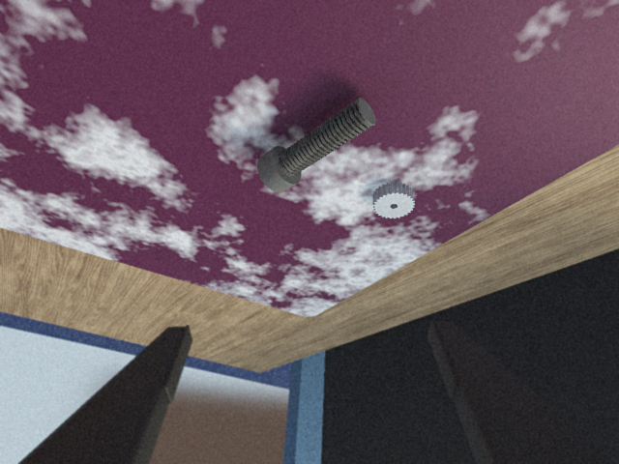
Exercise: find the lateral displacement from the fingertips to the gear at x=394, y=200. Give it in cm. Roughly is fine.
right 7
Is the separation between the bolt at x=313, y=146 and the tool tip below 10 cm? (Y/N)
N.
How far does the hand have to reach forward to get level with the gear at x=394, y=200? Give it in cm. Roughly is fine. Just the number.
19
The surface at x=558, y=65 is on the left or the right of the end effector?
right
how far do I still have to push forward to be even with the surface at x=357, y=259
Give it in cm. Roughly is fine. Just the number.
25
